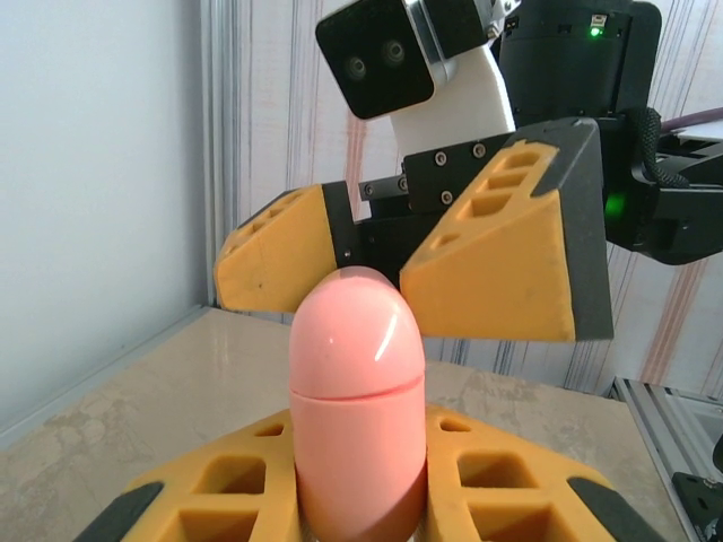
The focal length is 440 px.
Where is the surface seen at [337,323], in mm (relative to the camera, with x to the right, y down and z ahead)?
(-3, 8, 63)

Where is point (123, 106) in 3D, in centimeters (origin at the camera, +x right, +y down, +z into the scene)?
(-34.8, -24.0, 65.0)

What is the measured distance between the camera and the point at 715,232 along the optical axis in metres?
0.221

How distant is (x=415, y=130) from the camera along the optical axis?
7.10 inches

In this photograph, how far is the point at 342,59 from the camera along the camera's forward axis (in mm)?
165

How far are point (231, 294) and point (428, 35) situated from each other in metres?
0.112

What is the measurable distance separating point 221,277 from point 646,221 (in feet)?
0.669

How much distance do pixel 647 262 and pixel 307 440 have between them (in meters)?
0.732

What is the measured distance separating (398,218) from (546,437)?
495mm

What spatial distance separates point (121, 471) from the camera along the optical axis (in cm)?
45.5

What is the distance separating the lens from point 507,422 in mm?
583

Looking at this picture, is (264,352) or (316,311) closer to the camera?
(316,311)

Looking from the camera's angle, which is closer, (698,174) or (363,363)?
(363,363)

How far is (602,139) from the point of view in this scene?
0.736 feet

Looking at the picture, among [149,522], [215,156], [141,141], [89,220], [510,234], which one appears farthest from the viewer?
[215,156]

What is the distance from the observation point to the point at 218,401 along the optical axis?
57.4 cm

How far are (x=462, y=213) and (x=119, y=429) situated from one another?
54.4cm

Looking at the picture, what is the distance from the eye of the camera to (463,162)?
0.537ft

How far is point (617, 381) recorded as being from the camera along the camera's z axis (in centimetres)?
70.6

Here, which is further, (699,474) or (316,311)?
(699,474)

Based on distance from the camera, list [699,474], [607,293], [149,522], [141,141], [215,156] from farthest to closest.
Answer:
1. [215,156]
2. [141,141]
3. [699,474]
4. [607,293]
5. [149,522]

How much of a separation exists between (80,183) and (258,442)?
66.5 centimetres

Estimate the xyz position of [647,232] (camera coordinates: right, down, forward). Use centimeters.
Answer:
(14.7, -1.8, 22.1)
